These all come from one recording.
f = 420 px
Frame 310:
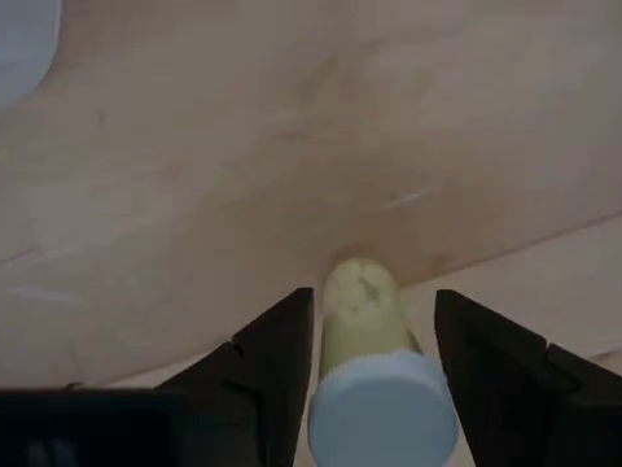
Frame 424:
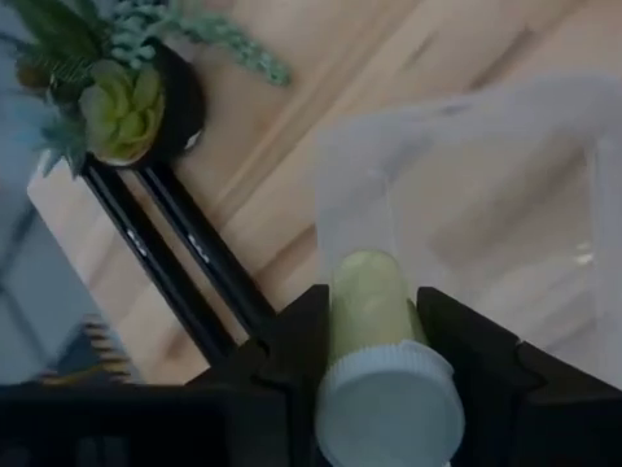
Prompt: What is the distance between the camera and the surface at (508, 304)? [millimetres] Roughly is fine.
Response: 252

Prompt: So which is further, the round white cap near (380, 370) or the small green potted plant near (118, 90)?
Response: small green potted plant

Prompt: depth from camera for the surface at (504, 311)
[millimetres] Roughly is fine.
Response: 254

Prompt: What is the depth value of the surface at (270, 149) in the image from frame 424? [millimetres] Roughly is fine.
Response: 324

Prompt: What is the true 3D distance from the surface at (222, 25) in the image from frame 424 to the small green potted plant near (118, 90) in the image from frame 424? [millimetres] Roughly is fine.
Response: 91

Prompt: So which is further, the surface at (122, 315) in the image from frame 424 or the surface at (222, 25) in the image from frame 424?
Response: surface at (122, 315) in the image from frame 424

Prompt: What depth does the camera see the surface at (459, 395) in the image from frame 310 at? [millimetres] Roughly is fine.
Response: 86

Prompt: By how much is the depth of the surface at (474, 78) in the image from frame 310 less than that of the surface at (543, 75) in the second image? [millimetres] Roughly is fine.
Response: 108

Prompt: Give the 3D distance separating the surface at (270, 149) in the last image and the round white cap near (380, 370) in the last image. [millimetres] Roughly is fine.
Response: 271

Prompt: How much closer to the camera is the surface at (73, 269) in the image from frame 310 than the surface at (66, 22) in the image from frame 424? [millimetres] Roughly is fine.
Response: 141

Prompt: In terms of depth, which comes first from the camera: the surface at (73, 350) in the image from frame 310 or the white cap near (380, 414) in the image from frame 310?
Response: white cap near (380, 414) in the image from frame 310

